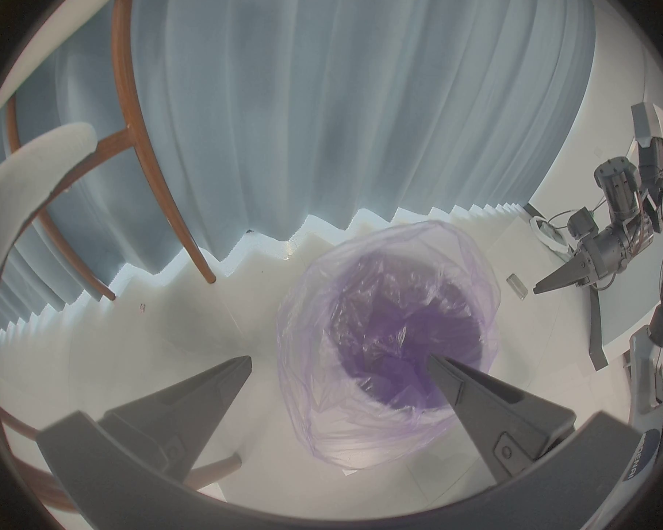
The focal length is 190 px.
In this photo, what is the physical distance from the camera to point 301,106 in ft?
1.023

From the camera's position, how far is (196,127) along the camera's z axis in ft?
0.817

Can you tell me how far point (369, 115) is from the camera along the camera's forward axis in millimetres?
371

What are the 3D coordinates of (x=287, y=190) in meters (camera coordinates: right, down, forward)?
(-0.105, -0.178, 0.428)

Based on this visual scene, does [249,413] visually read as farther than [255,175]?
No

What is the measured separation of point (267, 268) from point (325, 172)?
1.042 feet

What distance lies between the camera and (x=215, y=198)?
374 mm

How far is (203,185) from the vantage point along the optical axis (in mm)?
327

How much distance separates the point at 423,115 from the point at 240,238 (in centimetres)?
63.4

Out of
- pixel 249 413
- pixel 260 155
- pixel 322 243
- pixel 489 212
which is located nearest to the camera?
pixel 249 413

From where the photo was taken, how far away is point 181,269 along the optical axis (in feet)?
1.537

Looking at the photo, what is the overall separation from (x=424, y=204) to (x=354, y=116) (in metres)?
0.533

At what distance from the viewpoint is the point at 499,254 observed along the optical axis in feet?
2.394

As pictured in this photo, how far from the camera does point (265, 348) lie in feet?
1.258

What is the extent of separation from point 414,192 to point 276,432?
2.569ft

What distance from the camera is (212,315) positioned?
408 mm

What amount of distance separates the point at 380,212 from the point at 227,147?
53.5 centimetres

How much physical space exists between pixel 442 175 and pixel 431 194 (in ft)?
0.307

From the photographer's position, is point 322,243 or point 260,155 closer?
point 260,155

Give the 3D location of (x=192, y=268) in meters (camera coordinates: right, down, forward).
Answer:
(-0.402, 0.010, 0.477)

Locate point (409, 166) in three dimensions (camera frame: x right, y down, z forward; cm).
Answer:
(24.5, -31.2, 53.0)

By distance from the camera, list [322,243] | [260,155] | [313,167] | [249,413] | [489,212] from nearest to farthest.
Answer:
[249,413]
[260,155]
[313,167]
[322,243]
[489,212]

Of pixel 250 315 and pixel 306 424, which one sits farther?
pixel 250 315
